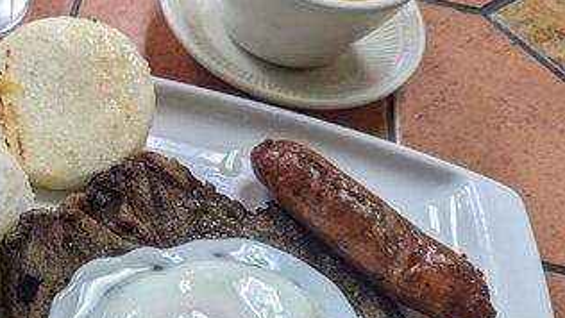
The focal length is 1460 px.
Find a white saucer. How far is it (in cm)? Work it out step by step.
Pixel: (261, 75)
Opposite edges: (161, 0), (401, 83)
Size in pixels = sqrt((401 - 161)^2 + (83 - 0)^2) = 254 px
Physical size: about 12.2 cm
Depth = focal length * physical size / size in pixels = 1460 * 12.2 / 254 = 70.1 cm
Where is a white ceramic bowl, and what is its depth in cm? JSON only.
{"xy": [294, 8], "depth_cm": 64.9}
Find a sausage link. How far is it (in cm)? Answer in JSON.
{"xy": [372, 236], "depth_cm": 57.6}
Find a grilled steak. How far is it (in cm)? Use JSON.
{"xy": [170, 224], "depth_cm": 58.6}
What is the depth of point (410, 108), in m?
0.72
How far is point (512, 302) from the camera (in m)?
0.60
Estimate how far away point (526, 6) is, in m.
0.80
